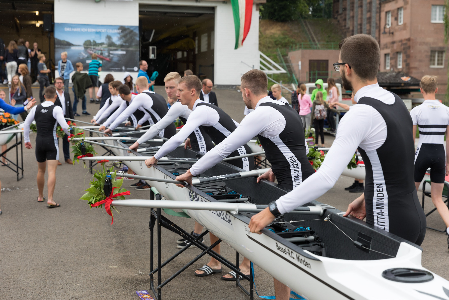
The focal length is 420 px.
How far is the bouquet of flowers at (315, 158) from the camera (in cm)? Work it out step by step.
Endpoints: (314, 146), (314, 171)
True span ≈ 29.2 cm
Apparent span = 171 - 146 = 25 px
Distance = focal length × true span / apparent span = 420 × 29.2 / 25 = 490.6 cm
